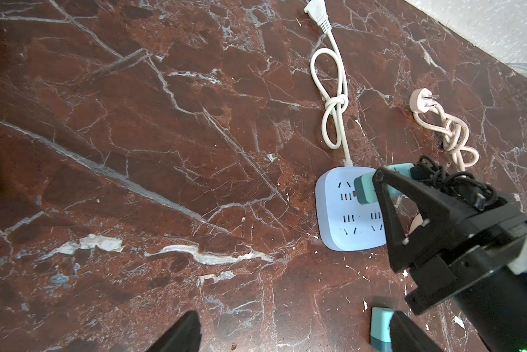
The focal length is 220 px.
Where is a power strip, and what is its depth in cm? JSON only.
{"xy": [330, 206], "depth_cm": 26.3}
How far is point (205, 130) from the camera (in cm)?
25.1
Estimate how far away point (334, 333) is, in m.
0.27
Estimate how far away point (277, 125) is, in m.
0.29
